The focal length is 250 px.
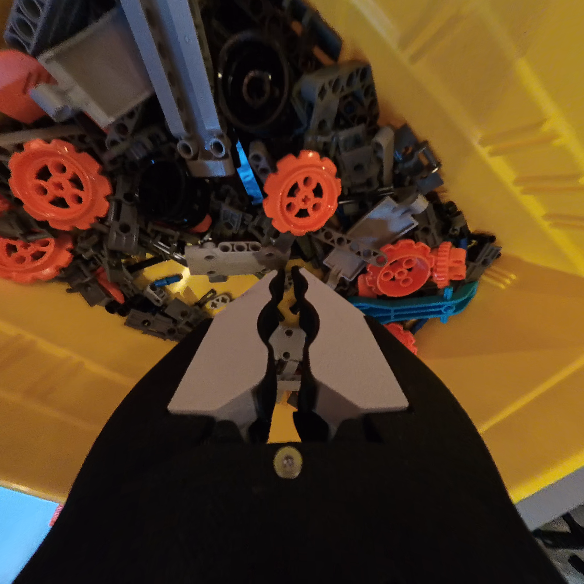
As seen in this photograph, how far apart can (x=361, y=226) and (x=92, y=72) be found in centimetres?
13.2

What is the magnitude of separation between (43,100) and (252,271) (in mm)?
104

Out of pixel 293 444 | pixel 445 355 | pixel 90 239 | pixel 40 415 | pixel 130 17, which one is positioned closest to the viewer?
pixel 293 444

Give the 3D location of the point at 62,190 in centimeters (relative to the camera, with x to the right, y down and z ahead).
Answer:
(-10.8, -4.7, 11.5)

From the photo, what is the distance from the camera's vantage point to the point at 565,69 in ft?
0.199

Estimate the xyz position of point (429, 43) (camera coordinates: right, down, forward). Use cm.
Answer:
(4.3, -7.8, 7.7)

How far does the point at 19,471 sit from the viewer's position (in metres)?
0.093

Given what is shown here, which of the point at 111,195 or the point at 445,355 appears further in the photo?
the point at 445,355

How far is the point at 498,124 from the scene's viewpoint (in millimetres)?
84

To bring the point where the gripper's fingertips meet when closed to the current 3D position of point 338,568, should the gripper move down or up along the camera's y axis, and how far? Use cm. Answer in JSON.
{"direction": "down", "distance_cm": 5.6}

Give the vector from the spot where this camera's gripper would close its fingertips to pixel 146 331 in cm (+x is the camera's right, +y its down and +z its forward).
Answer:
(-9.3, 3.9, 0.7)

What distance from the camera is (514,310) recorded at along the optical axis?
0.457 feet

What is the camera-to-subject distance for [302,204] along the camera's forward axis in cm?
12.3

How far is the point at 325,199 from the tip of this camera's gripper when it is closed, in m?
0.049

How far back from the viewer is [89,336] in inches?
5.57

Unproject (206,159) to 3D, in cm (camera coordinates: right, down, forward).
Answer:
(-4.0, -6.2, 11.5)

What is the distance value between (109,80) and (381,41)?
0.337 feet

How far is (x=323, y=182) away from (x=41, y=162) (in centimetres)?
12.9

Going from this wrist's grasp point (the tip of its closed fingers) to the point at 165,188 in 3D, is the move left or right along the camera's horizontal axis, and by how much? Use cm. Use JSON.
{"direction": "left", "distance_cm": 5.9}

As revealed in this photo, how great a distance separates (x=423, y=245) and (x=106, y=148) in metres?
0.169

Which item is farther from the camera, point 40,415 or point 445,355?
point 445,355

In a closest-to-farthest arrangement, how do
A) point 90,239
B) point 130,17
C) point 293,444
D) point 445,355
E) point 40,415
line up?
point 293,444, point 130,17, point 40,415, point 90,239, point 445,355

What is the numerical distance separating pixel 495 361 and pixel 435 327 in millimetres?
44

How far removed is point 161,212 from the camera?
0.116 metres

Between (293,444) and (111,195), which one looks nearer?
(293,444)

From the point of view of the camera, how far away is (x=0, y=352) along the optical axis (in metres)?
0.113

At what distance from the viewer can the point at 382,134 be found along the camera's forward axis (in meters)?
0.107
